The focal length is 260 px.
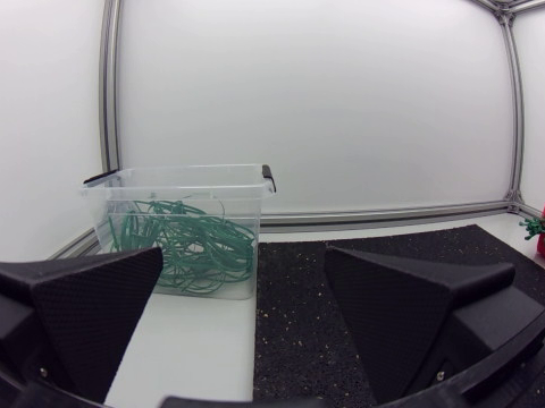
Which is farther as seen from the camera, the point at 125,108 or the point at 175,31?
the point at 125,108

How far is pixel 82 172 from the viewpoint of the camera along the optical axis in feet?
1.503

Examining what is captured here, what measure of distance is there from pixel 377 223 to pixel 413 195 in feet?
0.511

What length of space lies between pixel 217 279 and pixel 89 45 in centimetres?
59.9

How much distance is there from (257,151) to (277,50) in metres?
0.254

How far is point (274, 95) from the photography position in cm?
56.7

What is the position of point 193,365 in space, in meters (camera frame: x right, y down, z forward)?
(-0.080, 0.180, 0.234)

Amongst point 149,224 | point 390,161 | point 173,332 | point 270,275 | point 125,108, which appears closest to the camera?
point 173,332

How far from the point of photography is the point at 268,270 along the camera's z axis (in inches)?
16.65

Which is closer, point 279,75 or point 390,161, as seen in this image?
point 279,75

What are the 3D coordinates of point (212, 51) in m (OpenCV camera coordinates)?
(-0.135, -0.364, 0.525)

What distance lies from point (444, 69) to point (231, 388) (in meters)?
0.869

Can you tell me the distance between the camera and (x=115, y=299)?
65 mm

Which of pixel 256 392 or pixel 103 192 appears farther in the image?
pixel 103 192

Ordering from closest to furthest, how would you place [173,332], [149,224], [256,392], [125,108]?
[256,392] < [173,332] < [149,224] < [125,108]

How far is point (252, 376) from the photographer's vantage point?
225 millimetres

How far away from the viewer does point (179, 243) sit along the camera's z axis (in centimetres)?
32.3

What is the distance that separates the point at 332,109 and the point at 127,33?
1.880ft

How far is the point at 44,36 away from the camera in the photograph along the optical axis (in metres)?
0.258

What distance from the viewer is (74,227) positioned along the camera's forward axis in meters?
0.432

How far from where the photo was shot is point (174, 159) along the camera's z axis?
0.596 meters

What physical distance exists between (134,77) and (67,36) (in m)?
0.220

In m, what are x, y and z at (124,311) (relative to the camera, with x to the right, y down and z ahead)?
(-0.048, 0.037, 0.070)
